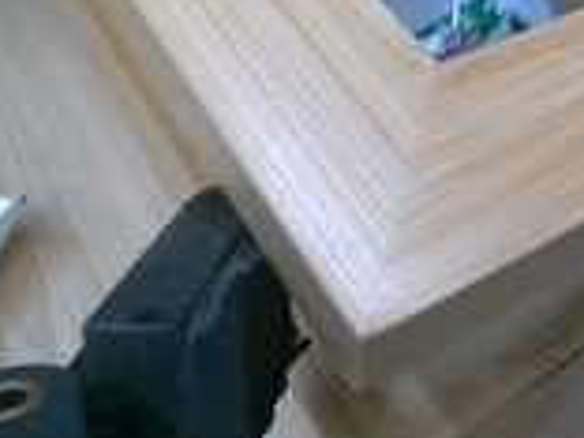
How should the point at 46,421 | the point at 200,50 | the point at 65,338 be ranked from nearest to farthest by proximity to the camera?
the point at 46,421, the point at 200,50, the point at 65,338

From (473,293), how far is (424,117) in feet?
0.07

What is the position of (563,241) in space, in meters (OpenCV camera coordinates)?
(0.026, 0.002, 0.074)

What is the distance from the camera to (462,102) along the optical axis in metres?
0.08

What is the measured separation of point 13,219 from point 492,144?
162 millimetres

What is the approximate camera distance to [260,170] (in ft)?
0.26

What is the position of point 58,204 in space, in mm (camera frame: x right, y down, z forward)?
(-60, -4, 230)

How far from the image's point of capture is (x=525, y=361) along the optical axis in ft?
0.31

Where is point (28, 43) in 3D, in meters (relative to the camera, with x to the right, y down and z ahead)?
(-0.078, -0.054, 0.264)

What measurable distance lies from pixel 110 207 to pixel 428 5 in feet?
0.36

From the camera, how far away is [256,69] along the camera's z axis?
8.7cm

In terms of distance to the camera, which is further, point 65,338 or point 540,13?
point 65,338

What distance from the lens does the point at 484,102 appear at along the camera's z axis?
82mm

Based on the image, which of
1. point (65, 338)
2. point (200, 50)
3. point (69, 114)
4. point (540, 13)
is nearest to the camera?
point (200, 50)

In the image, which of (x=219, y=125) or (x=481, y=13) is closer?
(x=219, y=125)

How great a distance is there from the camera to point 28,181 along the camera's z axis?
0.774 ft

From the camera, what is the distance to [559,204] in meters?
0.07

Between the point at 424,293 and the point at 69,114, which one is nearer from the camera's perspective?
the point at 424,293

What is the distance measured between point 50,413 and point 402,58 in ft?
0.16

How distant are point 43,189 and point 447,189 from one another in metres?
0.18

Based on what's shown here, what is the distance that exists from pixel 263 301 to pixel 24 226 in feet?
0.52

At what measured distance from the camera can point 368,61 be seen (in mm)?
87

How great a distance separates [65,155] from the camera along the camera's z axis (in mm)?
239
